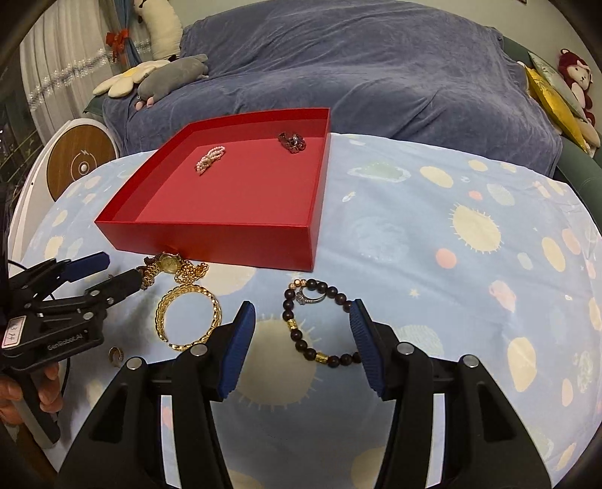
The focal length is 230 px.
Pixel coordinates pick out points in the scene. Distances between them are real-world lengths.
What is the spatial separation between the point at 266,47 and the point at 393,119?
2.637ft

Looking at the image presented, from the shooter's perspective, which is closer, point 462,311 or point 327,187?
point 462,311

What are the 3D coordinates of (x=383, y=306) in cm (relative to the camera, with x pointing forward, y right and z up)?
(15.4, 5.9, -4.5)

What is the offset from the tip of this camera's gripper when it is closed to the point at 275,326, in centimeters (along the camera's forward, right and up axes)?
(2.4, -1.8, -2.0)

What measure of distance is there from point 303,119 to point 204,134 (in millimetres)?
172

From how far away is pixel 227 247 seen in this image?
0.174m

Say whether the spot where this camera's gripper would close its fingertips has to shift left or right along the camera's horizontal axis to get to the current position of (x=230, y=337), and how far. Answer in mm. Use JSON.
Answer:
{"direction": "left", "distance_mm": 28}

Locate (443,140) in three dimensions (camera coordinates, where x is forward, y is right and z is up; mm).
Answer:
(620, 484, 354)

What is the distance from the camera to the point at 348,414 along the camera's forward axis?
110 mm

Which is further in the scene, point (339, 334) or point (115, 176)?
point (115, 176)

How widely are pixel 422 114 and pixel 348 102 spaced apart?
0.831 ft

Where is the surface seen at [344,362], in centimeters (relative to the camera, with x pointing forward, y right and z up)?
(13.1, 2.7, -7.4)

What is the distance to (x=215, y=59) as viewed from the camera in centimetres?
99.5

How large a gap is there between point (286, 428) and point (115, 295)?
0.471 feet

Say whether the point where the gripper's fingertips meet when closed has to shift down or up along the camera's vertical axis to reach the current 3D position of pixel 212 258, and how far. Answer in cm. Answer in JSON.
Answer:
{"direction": "up", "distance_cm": 2.4}

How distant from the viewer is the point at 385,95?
0.604m

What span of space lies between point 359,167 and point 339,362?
0.215 m

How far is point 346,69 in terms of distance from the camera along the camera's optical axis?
726 mm

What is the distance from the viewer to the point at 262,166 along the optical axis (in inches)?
11.22

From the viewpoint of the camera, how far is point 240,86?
0.730 metres

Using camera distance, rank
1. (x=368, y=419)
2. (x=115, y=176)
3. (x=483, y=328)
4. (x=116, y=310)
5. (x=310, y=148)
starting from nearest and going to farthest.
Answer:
(x=368, y=419)
(x=483, y=328)
(x=116, y=310)
(x=310, y=148)
(x=115, y=176)

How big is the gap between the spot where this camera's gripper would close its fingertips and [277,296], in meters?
0.044

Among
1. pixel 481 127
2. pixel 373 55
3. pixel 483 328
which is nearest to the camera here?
pixel 483 328

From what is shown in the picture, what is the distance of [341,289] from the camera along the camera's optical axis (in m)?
0.167

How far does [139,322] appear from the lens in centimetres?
15.7

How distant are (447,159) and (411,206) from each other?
149mm

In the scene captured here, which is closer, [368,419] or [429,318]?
[368,419]
